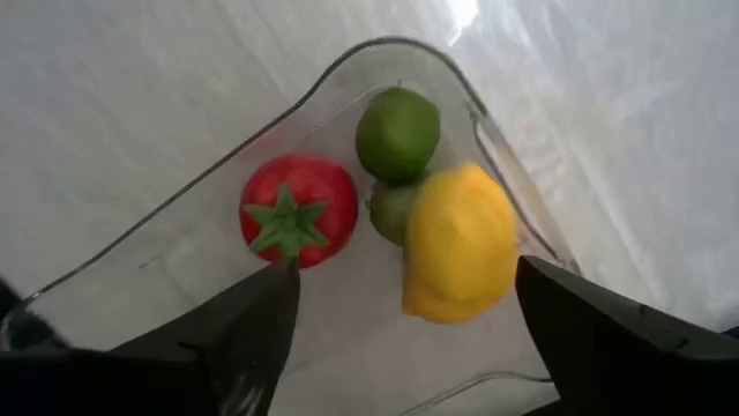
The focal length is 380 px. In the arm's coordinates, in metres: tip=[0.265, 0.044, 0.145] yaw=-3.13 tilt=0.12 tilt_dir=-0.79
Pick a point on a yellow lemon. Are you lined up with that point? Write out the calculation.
Yellow lemon: pixel (458, 242)
Spot straight below the gripper: (410, 201)
Offset right in the image ≈ 0.023 m
Offset up in the image ≈ -0.014 m
Image right, in the arm's axes = (cos(yaw), sin(yaw)) = (cos(-3.13), sin(-3.13)) = (-1.000, -0.012)
Image up, in the arm's axes = (-sin(yaw), cos(yaw)) = (0.012, -1.000)
Move = offset right * image right + offset up * image up = 0.023 * (-1.000, -0.012) + (-0.014) * (0.012, -1.000) = (-0.023, 0.014) m
Target = tip + move = (0.265, 0.044) + (-0.023, 0.014) = (0.242, 0.058) m
Distance to move = sqrt((-0.023)^2 + 0.014^2) = 0.027 m
Lined up (within 0.02 m)? 0.027 >= 0.02, so no
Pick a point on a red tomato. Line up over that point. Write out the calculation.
Red tomato: pixel (298, 208)
Spot straight below the gripper: (410, 201)
Offset right in the image ≈ -0.057 m
Offset up in the image ≈ -0.002 m
Image right, in the arm's axes = (cos(yaw), sin(yaw)) = (cos(-3.13), sin(-3.13)) = (-1.000, -0.012)
Image up, in the arm's axes = (-sin(yaw), cos(yaw)) = (0.012, -1.000)
Move = offset right * image right + offset up * image up = -0.057 * (-1.000, -0.012) + (-0.002) * (0.012, -1.000) = (0.057, 0.003) m
Target = tip + move = (0.265, 0.044) + (0.057, 0.003) = (0.322, 0.047) m
Distance to move = sqrt(0.057^2 + 0.003^2) = 0.057 m
Lined up before the move (within 0.02 m)? 0.057 >= 0.02, so no
